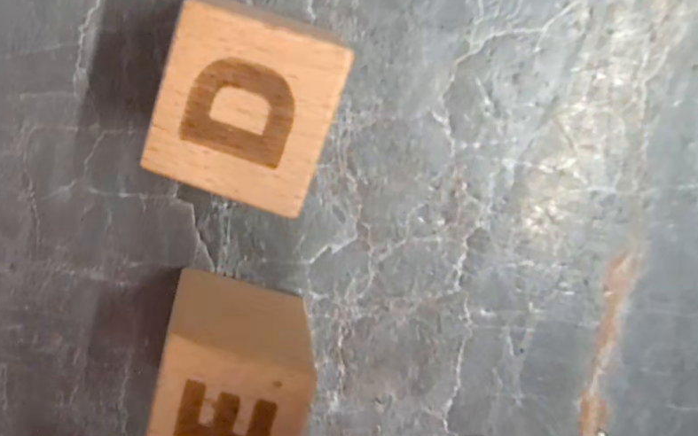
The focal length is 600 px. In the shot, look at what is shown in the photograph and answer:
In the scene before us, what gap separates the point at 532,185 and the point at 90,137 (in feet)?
0.316

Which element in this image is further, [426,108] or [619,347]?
[619,347]

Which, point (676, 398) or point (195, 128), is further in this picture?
point (676, 398)

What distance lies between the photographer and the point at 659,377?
16.5 cm

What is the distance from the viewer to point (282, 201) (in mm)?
109

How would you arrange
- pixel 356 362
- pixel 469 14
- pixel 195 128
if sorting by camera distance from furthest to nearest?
pixel 356 362
pixel 469 14
pixel 195 128

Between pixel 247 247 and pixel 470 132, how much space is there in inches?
2.11

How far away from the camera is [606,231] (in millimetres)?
151

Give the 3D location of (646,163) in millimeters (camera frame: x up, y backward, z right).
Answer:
(12, -146, 57)

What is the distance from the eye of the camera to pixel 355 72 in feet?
0.429

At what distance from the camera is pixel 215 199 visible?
0.137m

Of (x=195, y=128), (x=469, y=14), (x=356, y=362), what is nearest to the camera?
(x=195, y=128)

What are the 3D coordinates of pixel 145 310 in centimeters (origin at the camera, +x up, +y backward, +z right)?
(-2.2, -14.4, -5.0)

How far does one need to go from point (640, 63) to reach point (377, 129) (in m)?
0.051

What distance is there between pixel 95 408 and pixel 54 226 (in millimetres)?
49

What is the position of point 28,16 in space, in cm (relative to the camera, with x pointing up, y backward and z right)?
(4.1, -11.5, -6.9)

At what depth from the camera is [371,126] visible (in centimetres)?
13.6

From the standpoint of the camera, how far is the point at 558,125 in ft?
0.463

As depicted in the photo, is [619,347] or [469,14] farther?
[619,347]

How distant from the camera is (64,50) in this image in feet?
0.391

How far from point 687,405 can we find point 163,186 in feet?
0.410

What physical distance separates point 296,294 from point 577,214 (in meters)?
0.061

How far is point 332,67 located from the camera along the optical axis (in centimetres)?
10.2
